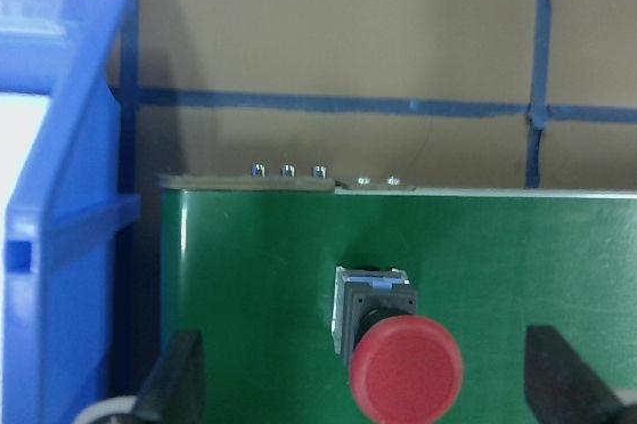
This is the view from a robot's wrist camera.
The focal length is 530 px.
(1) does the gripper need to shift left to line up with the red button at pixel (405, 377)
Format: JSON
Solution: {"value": false}
